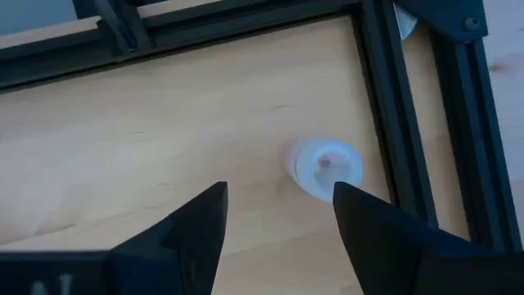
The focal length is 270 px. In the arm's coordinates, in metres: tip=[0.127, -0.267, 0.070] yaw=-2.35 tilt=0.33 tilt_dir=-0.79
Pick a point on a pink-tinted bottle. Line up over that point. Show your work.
Pink-tinted bottle: pixel (325, 166)
Where the gripper would land: (274, 171)
Offset right in the picture ≈ 0.023 m
Offset up in the picture ≈ 0.008 m
Picture right, in the arm's axes = (cos(yaw), sin(yaw)) = (cos(-2.35), sin(-2.35)) = (-0.703, -0.711)
Picture up, in the arm's axes = (-sin(yaw), cos(yaw)) = (0.711, -0.703)
Move = offset right · picture right + offset up · picture up = 0.023 · (-0.703, -0.711) + 0.008 · (0.711, -0.703) = (-0.010, -0.022) m
Goal = tip + move = (0.127, -0.267) + (-0.010, -0.022) = (0.117, -0.289) m
Distance to move = √((-0.010)² + (-0.022)²) = 0.024 m
Lined up before the move (within 0.02 m)? 0.024 ≥ 0.02, so no
